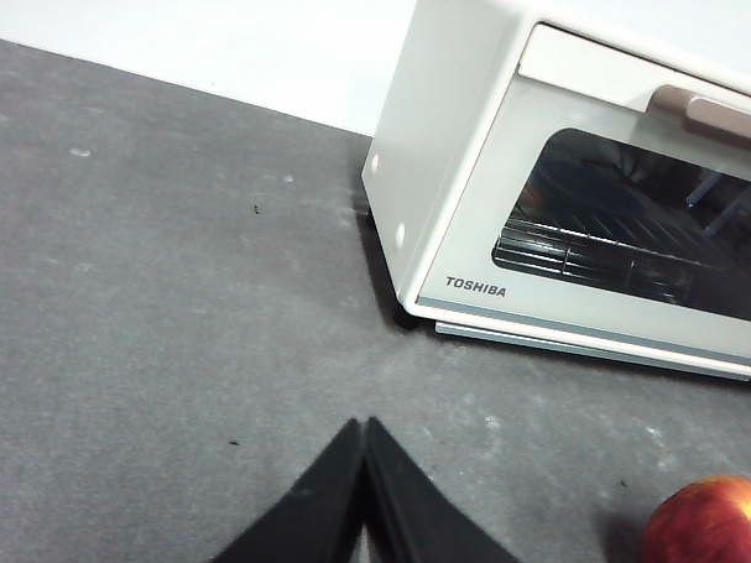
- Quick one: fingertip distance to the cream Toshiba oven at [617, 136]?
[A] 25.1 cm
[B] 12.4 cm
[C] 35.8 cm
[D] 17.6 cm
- [A]
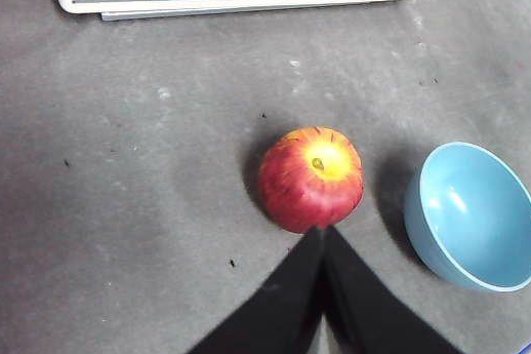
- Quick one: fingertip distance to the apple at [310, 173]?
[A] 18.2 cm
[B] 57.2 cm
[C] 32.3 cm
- [A]
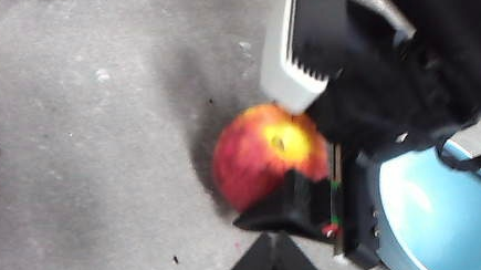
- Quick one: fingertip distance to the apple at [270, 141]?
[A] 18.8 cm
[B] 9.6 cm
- [A]
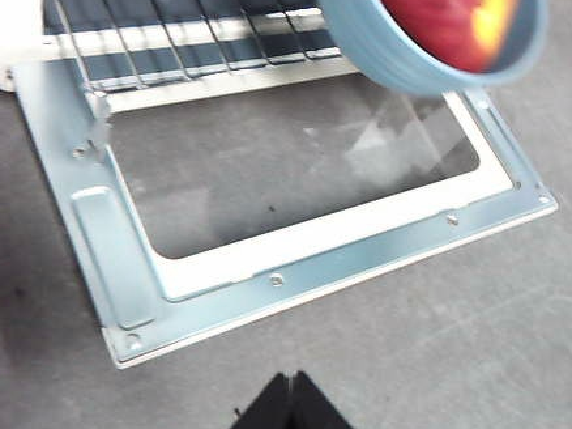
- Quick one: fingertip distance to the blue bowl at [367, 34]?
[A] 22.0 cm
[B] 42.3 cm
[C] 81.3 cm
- [A]
